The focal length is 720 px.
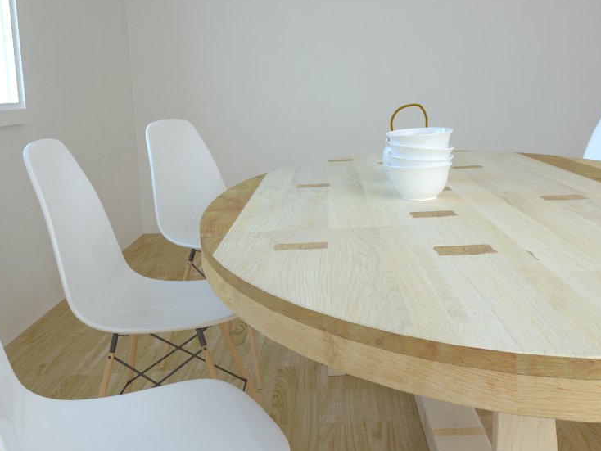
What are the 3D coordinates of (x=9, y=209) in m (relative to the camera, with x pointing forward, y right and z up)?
(3.09, -1.23, 0.07)

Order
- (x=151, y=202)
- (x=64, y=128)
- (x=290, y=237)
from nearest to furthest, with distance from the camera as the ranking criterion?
1. (x=290, y=237)
2. (x=64, y=128)
3. (x=151, y=202)

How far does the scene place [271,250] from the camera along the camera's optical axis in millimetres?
1230

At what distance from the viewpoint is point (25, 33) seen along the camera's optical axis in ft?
10.8

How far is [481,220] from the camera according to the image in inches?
54.6

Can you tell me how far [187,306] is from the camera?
190 cm

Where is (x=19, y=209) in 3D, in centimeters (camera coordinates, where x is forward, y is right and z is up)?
(319, -123, 7)

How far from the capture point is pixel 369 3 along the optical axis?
16.1 ft

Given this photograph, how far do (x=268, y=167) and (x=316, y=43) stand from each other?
0.93 m

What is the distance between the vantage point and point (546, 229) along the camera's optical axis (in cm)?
128

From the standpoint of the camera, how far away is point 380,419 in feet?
7.25

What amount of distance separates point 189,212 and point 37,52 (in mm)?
1314

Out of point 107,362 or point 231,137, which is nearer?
point 107,362

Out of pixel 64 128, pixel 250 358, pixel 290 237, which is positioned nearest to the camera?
pixel 290 237

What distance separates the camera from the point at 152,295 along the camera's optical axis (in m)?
1.98

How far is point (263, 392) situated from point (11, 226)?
1403 mm

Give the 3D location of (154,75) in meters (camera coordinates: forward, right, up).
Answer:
(5.05, -1.03, 1.05)

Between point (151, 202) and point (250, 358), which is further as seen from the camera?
point (151, 202)

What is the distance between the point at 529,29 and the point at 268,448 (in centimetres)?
446

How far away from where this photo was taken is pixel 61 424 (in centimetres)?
122

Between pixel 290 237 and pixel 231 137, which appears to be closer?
pixel 290 237

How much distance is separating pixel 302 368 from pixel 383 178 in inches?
34.7

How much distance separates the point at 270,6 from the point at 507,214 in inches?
151
